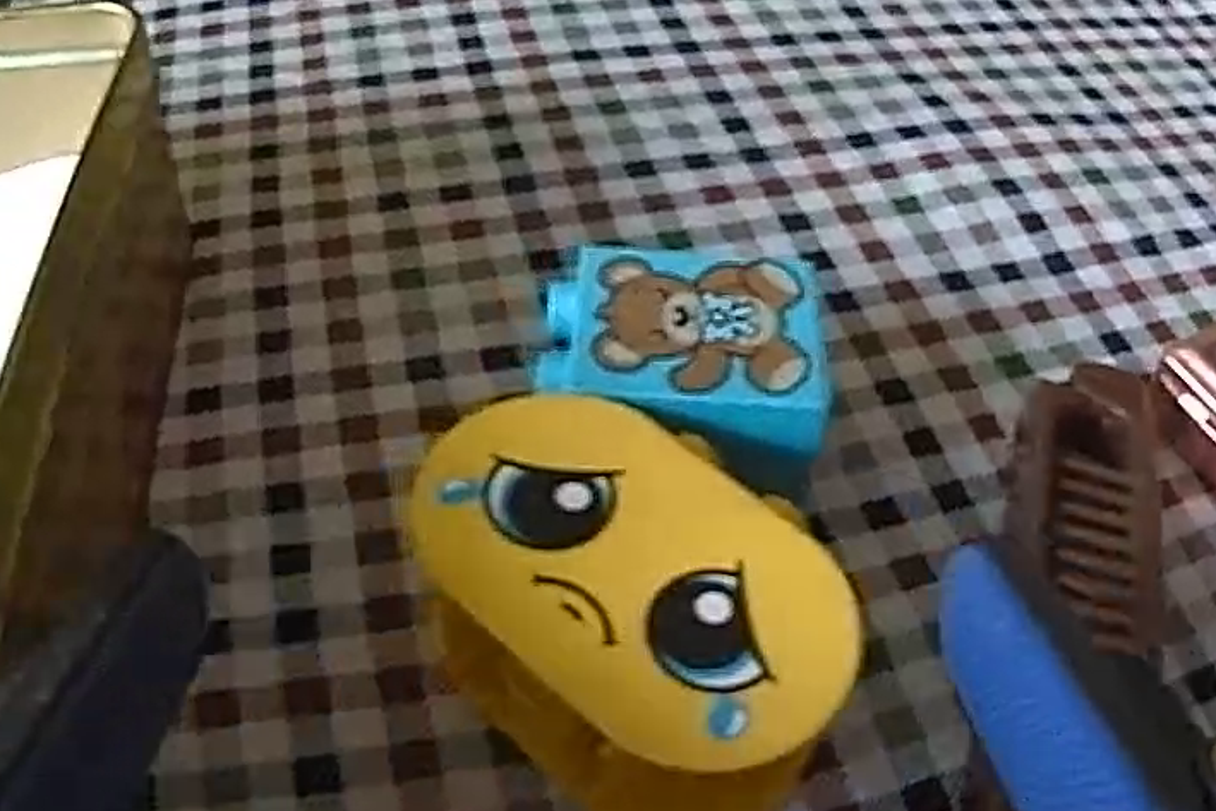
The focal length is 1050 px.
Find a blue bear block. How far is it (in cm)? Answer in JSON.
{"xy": [707, 340], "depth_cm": 15.2}
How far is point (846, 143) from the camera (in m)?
0.240
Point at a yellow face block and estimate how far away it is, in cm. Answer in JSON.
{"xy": [642, 588], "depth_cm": 12.1}
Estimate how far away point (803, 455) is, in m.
0.148
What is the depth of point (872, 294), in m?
0.204
